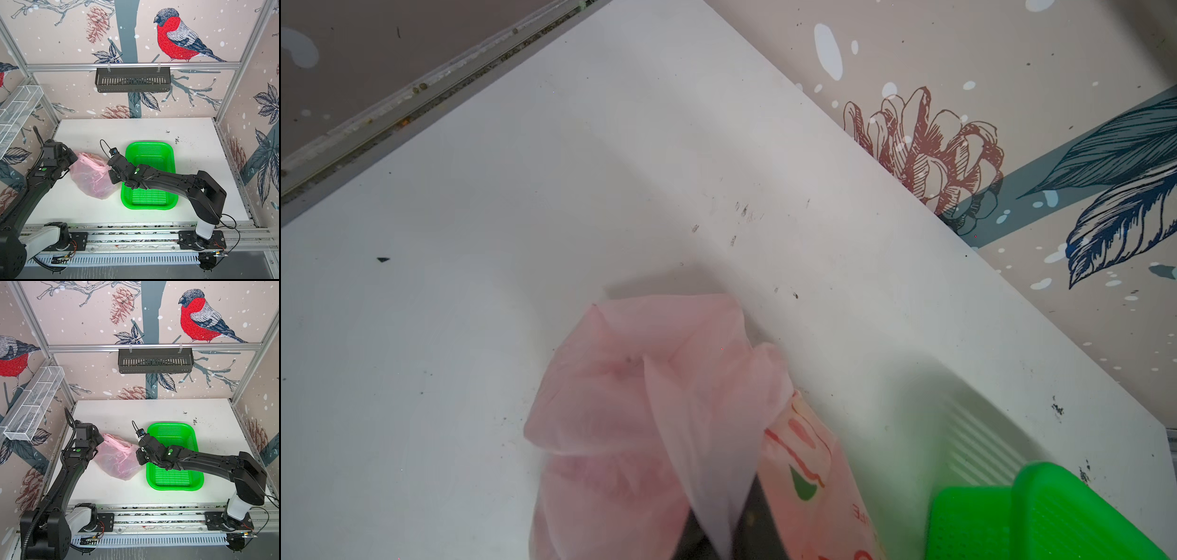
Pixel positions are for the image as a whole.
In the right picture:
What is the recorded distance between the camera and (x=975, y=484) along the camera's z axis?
362 millimetres

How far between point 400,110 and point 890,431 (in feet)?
1.77

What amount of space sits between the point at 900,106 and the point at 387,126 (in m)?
0.54

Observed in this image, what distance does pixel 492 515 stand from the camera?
190 millimetres

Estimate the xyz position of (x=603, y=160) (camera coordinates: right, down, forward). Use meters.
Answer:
(-0.112, -0.101, 0.283)

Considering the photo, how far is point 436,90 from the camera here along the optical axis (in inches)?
11.29

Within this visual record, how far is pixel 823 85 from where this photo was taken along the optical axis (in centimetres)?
43.4

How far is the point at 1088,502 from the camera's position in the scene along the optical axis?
277 mm

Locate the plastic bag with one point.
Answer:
[606,413]

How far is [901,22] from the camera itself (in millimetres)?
355

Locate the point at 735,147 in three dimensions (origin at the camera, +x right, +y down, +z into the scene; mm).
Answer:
(8, -139, 355)

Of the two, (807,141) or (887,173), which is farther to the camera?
(887,173)

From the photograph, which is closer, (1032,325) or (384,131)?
(384,131)

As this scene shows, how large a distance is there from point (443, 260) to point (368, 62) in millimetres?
170

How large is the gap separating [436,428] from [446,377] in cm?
2.8

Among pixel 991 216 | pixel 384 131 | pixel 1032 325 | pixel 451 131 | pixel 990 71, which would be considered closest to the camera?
pixel 451 131

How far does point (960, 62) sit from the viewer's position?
36.1 centimetres

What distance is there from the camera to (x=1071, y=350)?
1.777 feet
